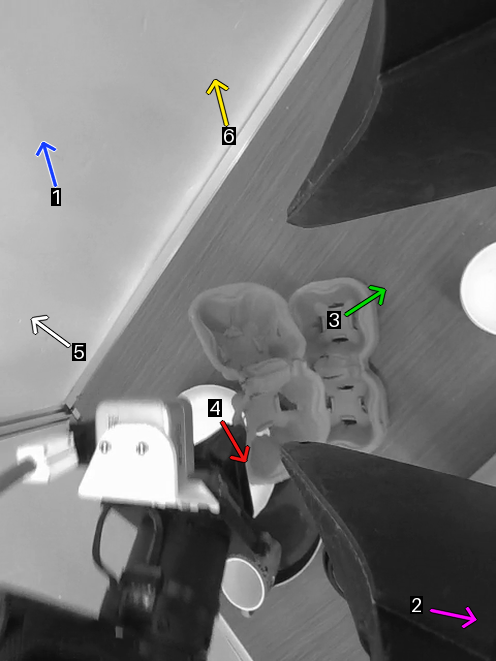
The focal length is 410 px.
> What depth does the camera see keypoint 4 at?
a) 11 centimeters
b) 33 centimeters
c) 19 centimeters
b) 33 centimeters
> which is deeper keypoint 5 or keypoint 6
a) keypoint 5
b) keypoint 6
a) keypoint 5
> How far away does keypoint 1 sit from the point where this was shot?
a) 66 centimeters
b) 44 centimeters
b) 44 centimeters
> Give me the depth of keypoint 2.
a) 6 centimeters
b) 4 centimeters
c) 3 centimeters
a) 6 centimeters
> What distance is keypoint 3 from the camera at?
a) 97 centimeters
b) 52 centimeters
b) 52 centimeters
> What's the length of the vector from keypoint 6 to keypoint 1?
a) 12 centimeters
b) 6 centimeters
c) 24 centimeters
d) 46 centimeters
c) 24 centimeters
